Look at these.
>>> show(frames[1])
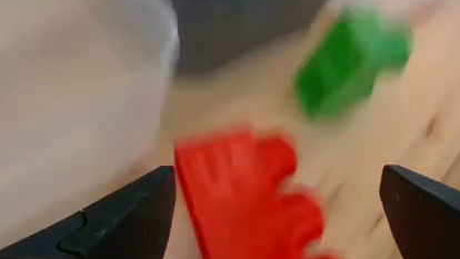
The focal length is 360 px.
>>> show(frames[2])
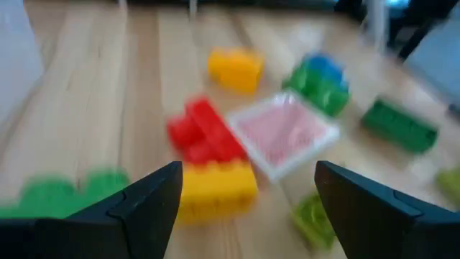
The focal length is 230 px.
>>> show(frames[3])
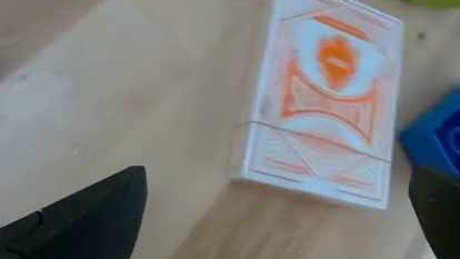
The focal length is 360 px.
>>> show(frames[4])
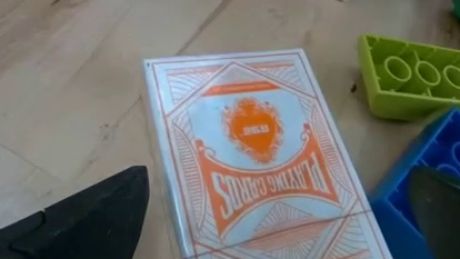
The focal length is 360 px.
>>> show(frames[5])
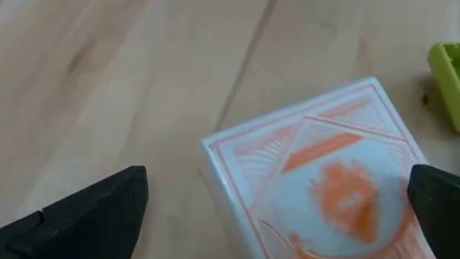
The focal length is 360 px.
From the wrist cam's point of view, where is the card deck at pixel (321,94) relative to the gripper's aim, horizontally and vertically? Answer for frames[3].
0.019 meters to the right; 0.015 meters up.
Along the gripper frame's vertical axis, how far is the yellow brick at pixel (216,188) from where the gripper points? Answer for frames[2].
0.024 meters down.
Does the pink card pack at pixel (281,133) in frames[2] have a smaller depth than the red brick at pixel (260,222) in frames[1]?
No.
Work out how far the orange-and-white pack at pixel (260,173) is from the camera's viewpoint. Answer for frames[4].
About 0.119 meters.
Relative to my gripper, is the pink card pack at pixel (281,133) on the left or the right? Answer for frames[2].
Right.
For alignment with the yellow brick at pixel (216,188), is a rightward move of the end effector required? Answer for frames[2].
No.
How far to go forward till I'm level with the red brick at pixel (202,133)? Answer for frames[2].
About 0.061 meters.
